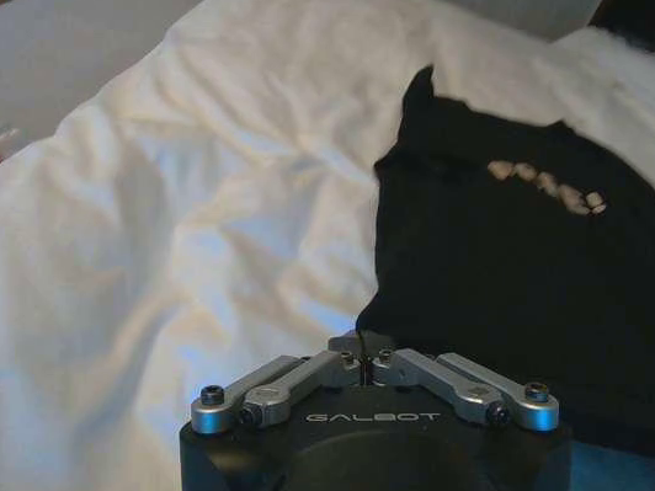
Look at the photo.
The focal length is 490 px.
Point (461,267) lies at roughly 46.3 centimetres from the camera.
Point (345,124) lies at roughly 64.2 centimetres from the camera.
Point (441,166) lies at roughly 59.3 centimetres from the camera.
